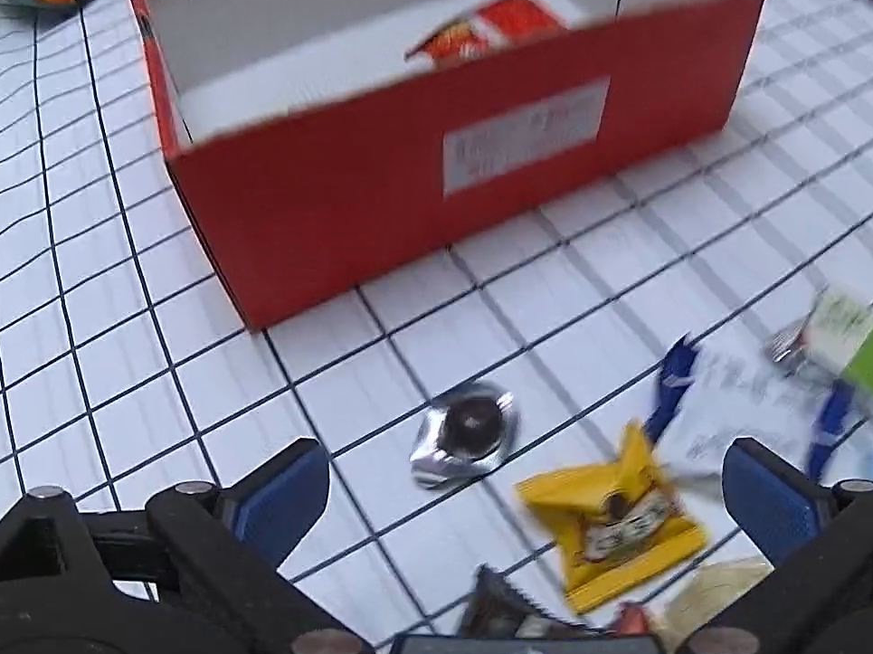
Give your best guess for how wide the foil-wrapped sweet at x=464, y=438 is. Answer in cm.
I'd put it at 3.8 cm.
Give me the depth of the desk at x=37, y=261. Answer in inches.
12.2 in.
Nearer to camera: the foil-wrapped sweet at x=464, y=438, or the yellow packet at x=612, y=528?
I'd say the yellow packet.
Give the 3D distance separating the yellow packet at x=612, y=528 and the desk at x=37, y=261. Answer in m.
It comes to 0.333 m.
